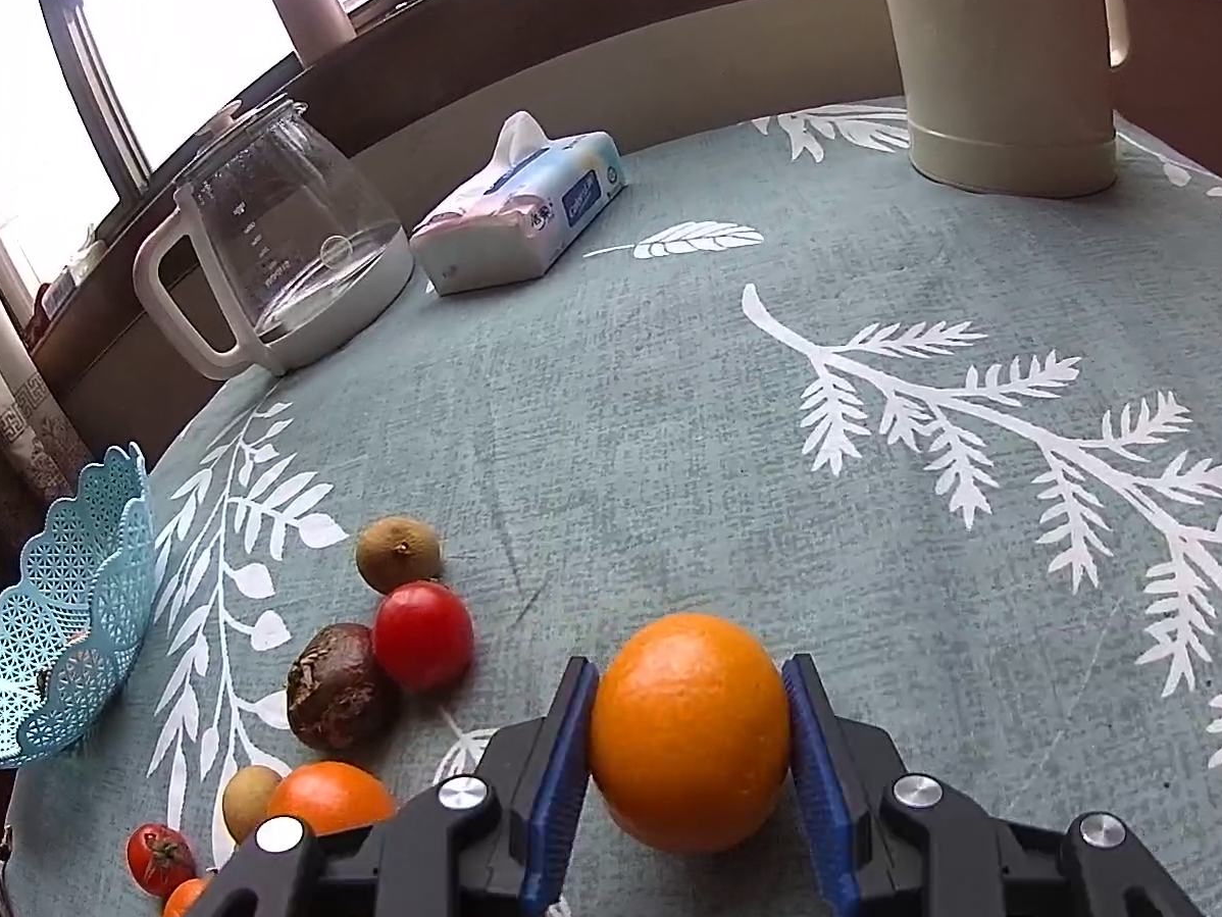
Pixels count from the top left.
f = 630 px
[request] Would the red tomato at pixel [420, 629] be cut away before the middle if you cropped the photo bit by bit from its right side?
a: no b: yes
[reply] a
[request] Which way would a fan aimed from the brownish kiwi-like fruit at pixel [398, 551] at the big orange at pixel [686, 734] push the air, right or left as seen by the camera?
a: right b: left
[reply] a
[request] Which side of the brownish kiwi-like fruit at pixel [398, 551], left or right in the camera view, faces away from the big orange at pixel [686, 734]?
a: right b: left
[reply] b
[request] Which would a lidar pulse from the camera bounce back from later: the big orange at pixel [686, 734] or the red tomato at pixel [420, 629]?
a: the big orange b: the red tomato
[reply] b
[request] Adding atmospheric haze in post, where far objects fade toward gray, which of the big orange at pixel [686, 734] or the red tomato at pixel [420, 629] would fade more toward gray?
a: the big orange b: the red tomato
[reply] b
